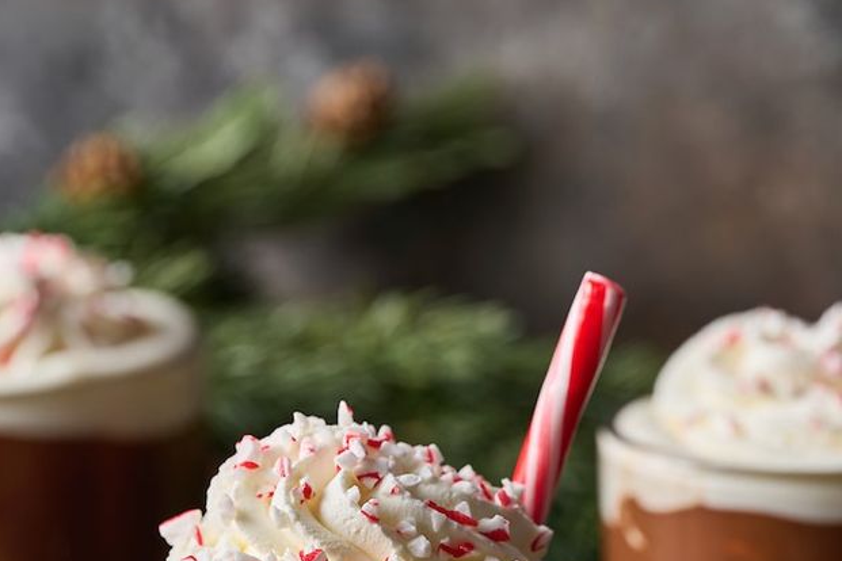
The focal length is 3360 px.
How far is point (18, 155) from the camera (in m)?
0.925
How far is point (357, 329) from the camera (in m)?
0.833
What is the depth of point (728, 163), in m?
0.862
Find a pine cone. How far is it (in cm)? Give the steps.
Pixel: (98, 168)
Endpoints: (53, 176), (141, 160)
Size in the image = sqrt((141 - 53)^2 + (176 - 160)^2) = 89 px
Actual size ≈ 2.3 cm
Distance from the camera = focal length * actual size / size in the image = 3360 * 2.3 / 89 = 86.8 cm
